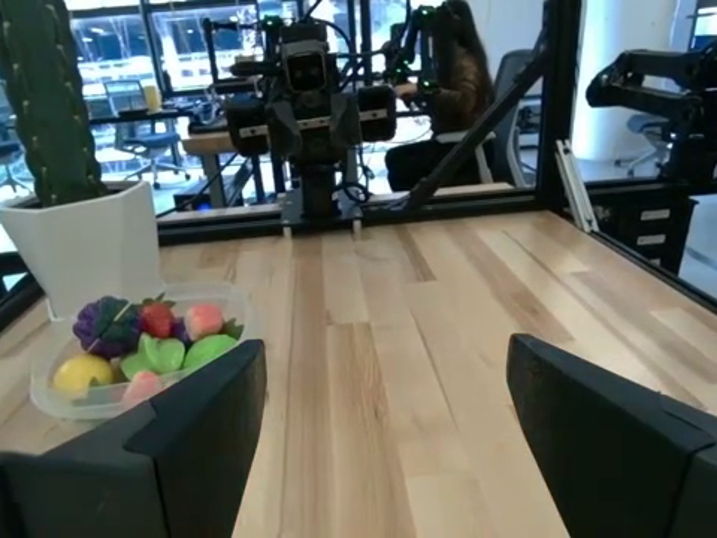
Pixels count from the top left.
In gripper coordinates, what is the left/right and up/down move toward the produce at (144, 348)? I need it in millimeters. Left by 164 mm, down by 129 mm.
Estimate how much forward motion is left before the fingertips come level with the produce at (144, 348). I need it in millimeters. 239 mm.
